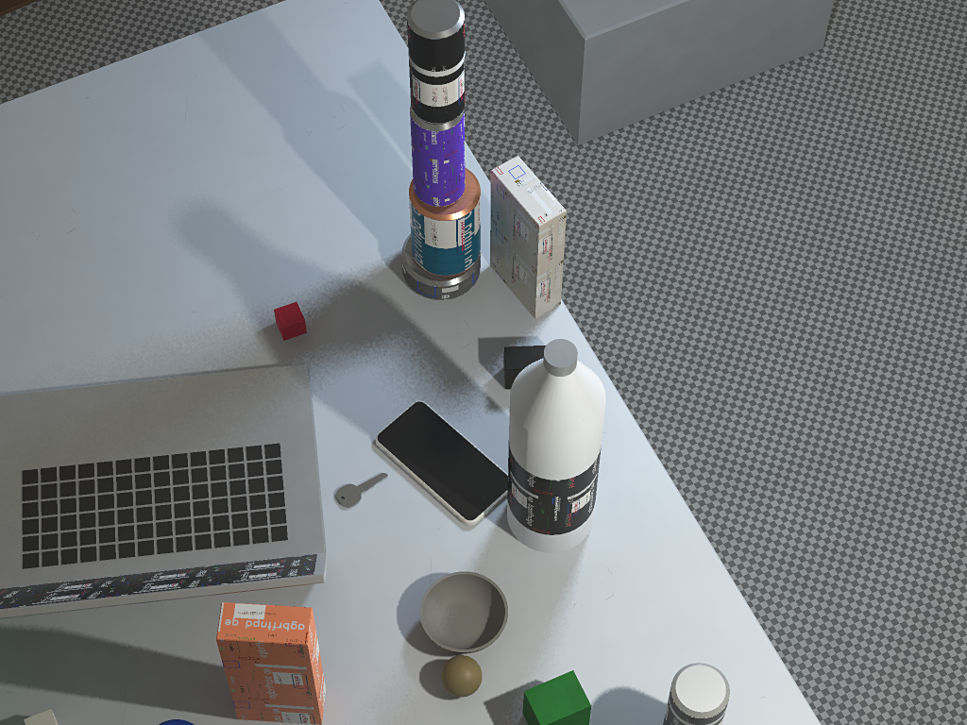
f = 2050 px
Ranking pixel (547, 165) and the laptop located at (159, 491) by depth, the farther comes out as pixel (547, 165).
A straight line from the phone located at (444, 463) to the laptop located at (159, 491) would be twenty-nine centimetres long.
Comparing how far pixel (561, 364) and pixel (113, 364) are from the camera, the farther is pixel (113, 364).
